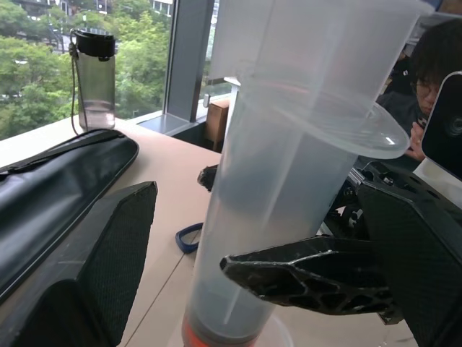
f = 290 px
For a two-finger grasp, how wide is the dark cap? 4.3cm
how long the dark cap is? 6.3cm
